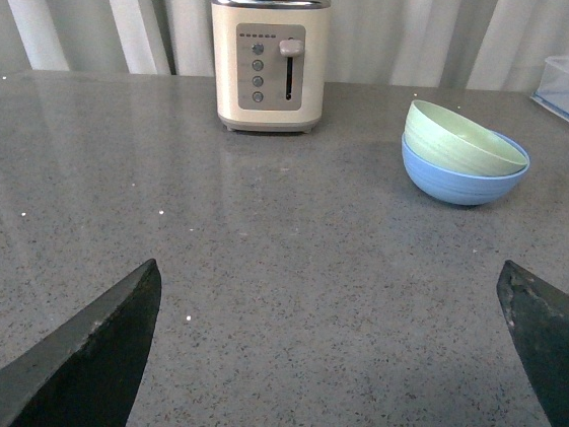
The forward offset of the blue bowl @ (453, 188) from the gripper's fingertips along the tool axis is 28 centimetres.
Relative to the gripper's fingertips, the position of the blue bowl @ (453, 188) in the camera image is higher.
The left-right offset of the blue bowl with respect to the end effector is 16 centimetres right.
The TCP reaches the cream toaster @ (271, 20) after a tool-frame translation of 3 centimetres left, 0 centimetres up and 44 centimetres forward.
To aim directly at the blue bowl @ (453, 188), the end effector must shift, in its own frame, down.
